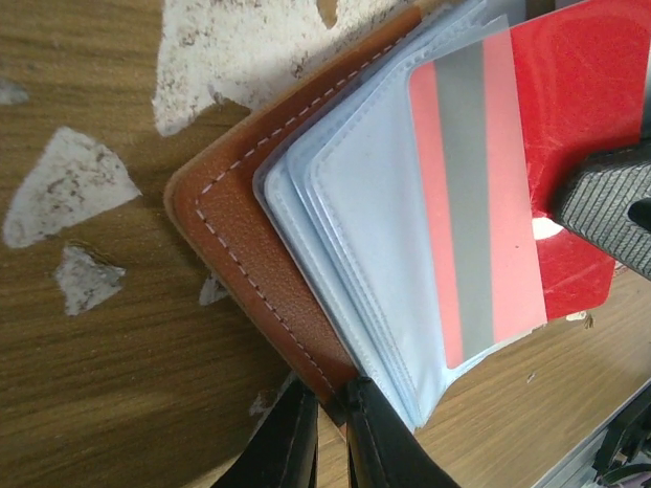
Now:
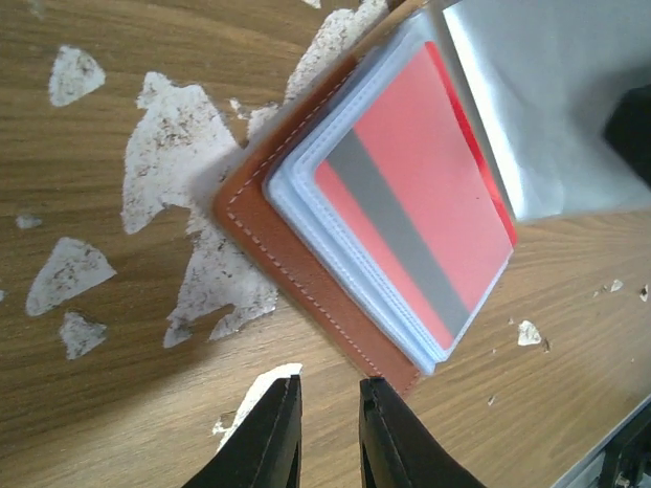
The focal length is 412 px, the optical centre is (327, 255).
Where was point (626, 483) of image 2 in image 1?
[624, 458]
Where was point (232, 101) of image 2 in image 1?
out of view
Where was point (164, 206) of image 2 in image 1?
[216, 100]
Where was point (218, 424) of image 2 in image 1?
[256, 403]
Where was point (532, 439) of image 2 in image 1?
[555, 416]
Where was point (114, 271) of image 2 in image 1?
[138, 191]
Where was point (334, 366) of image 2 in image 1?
hidden
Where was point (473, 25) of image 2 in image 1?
out of view
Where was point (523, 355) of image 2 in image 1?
[567, 331]
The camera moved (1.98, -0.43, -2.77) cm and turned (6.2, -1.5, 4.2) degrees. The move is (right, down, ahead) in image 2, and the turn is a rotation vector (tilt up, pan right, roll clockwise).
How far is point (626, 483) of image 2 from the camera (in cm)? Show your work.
Same point in image 1: (624, 458)
Lens distortion: small
Corrected for the turn = (624, 458) rotated by (-6.2, 1.5, -4.2) degrees = (677, 496)
Parallax in x = 677 − 626 = 51 px
Pixels from centre = 677 − 327 = 350 px
Depth = (focal length × move right − pixels from centre × move ahead) / parallax = (412 × 1.98 − 350 × (-2.77)) / 51 = (815.76 − (-969.5)) / 51 = 1785.26 / 51 = 35.0 cm
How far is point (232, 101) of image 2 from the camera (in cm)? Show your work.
Same point in image 1: out of view, so can't triangulate
Depth ≈ 9.5 cm
